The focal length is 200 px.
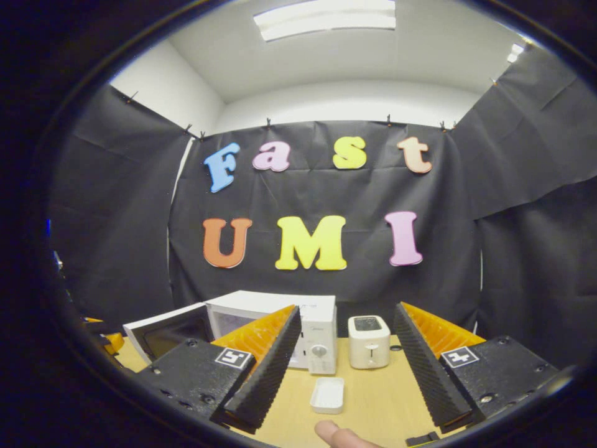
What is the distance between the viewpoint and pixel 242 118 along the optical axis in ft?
5.322

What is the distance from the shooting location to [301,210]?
1.027m

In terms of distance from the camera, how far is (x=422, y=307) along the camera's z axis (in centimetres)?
73.6

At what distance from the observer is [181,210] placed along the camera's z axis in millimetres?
1047

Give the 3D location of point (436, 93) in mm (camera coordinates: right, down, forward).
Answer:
(1254, -1541, 1199)

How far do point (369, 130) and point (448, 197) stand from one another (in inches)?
26.22

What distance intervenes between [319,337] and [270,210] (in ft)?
2.547

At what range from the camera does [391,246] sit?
2.818 ft

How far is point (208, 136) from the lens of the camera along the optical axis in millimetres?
1175

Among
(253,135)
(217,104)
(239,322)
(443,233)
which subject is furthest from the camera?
(217,104)

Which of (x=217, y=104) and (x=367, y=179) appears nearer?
(x=367, y=179)

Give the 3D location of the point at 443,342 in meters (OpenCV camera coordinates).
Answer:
(0.075, 0.076, 0.069)

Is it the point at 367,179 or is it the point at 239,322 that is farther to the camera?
the point at 367,179

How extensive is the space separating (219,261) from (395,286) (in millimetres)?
903

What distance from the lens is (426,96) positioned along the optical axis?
1211 mm

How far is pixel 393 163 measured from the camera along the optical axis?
968 mm

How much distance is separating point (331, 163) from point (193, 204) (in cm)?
85.3

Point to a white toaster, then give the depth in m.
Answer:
[368,341], 0.446 m

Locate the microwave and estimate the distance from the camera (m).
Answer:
(316,326), 0.424 m

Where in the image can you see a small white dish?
[329,395]
